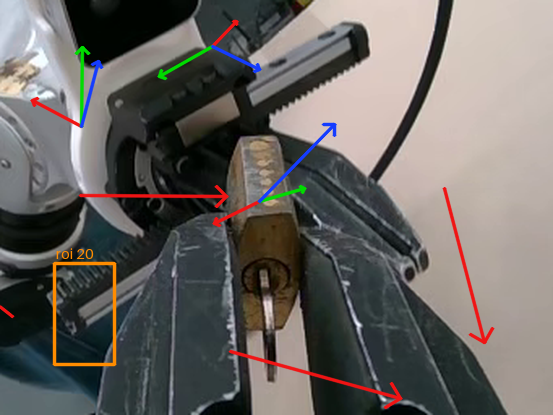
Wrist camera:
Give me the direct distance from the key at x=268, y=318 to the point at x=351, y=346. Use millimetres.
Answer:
Roughly 36 millimeters
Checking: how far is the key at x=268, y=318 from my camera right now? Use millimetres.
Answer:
Roughly 102 millimeters
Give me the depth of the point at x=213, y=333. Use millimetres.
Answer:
Roughly 67 millimeters
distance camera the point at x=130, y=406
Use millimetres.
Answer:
Roughly 61 millimeters
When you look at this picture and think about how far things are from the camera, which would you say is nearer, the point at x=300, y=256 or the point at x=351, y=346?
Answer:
The point at x=351, y=346
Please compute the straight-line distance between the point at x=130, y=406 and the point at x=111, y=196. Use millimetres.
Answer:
Roughly 139 millimeters
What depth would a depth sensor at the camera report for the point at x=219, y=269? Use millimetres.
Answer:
Roughly 79 millimeters
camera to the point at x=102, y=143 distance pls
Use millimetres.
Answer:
Roughly 190 millimeters
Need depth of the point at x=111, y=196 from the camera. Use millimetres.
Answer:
Roughly 193 millimeters
